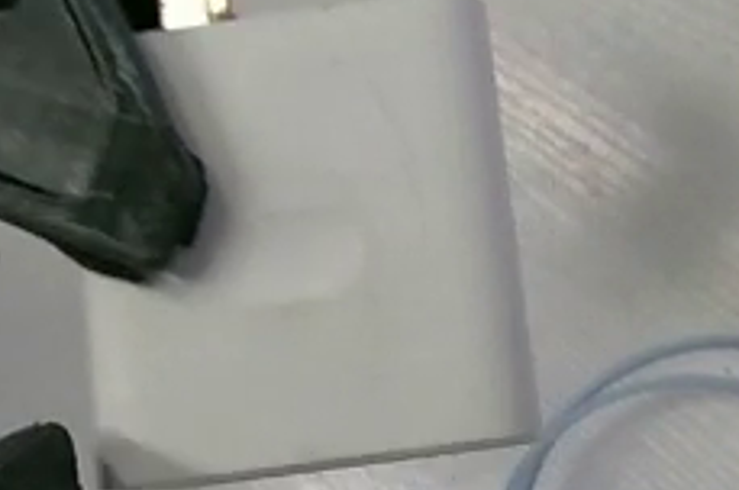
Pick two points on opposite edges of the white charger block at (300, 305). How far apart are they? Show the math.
Physical size ≈ 5.4 cm
Edges: (262, 19), (322, 469)
Size in pixels = sqrt((322 - 262)^2 + (469 - 19)^2) = 454 px
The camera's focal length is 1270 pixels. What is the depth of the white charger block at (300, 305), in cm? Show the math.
Depth = focal length * physical size / size in pixels = 1270 * 5.4 / 454 = 15.1 cm
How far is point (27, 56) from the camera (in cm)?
14.7
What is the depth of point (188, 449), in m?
0.145
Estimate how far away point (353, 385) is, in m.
0.144
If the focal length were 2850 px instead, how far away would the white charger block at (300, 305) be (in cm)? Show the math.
Depth = focal length * physical size / size in pixels = 2850 * 5.4 / 454 = 33.9 cm
